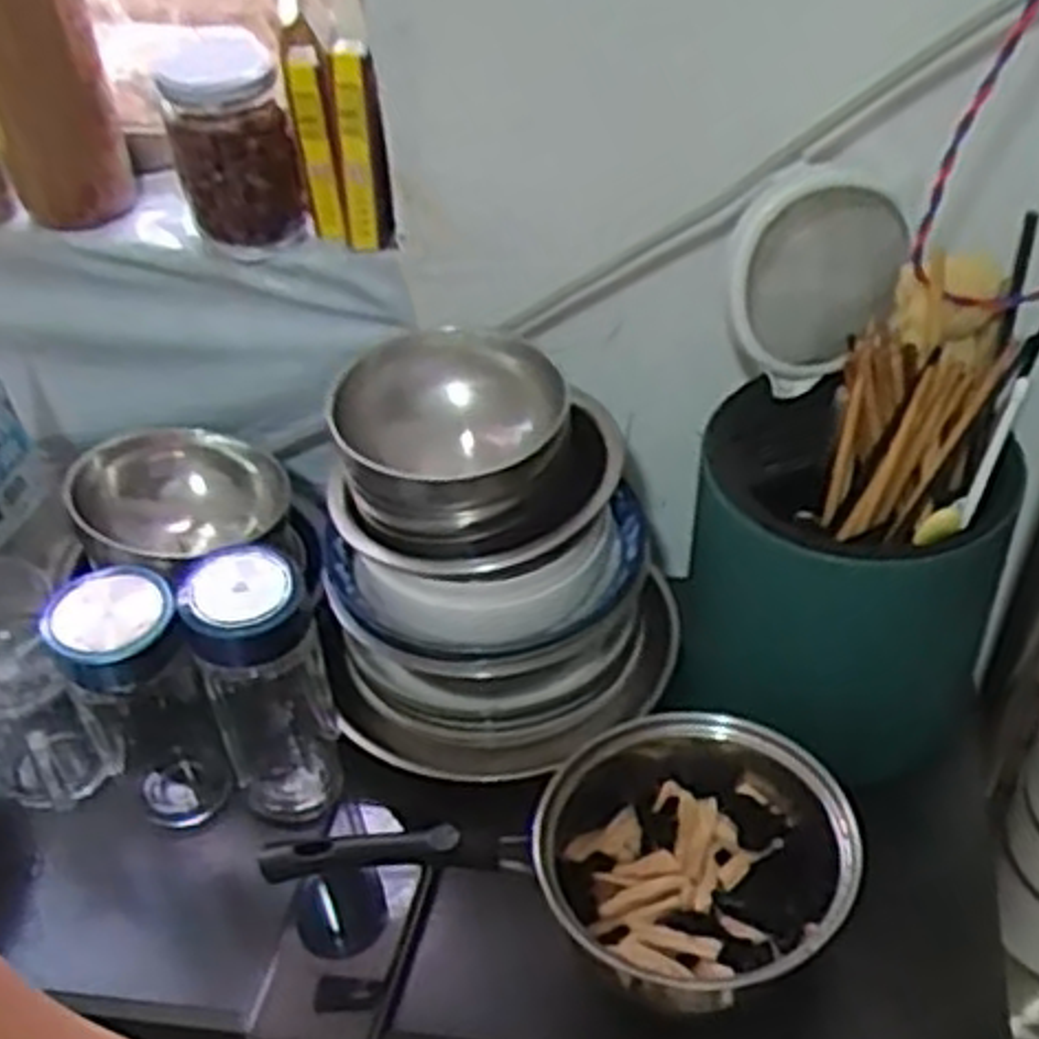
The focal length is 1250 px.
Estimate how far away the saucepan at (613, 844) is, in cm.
69.9
